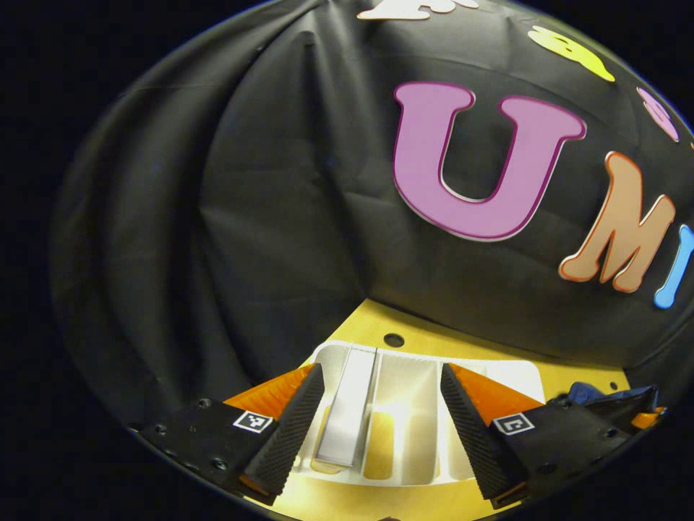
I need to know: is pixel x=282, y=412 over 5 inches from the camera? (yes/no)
no
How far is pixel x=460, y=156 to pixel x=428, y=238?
19.3 centimetres
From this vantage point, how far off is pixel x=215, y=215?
42.9 centimetres
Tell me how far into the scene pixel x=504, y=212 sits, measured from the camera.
29.1 centimetres
